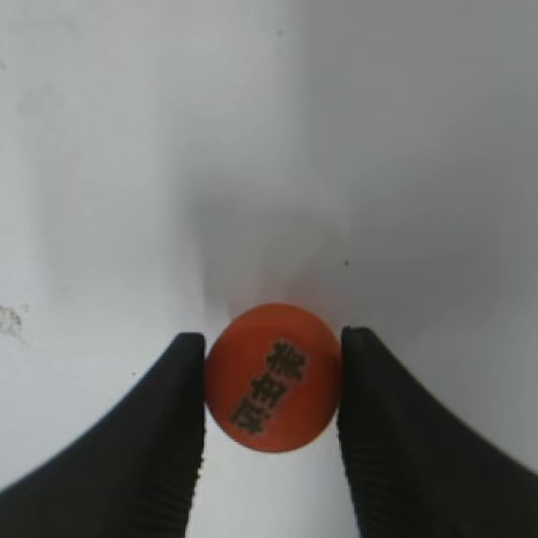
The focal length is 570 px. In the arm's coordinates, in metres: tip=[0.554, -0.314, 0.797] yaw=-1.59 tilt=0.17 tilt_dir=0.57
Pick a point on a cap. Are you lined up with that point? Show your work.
Cap: at (274, 376)
Going straight down, the gripper lands at: (273, 375)
Gap right in the image ~ 0.001 m
Gap up in the image ~ 0.004 m
Image right, in the arm's axes = (cos(yaw), sin(yaw)) = (cos(-1.59), sin(-1.59)) = (-0.019, -1.000)
Image up, in the arm's axes = (-sin(yaw), cos(yaw)) = (1.000, -0.019)
Move = gap right * image right + gap up * image up = 0.001 * (-0.019, -1.000) + 0.004 * (1.000, -0.019) = (0.004, -0.001) m
New position = tip + move = (0.554, -0.314) + (0.004, -0.001) = (0.558, -0.315) m
Distance to move = sqrt(0.004**2 + (-0.001)**2) = 0.004 m
Lined up (within 0.02 m)? 0.004 < 0.02, so yes
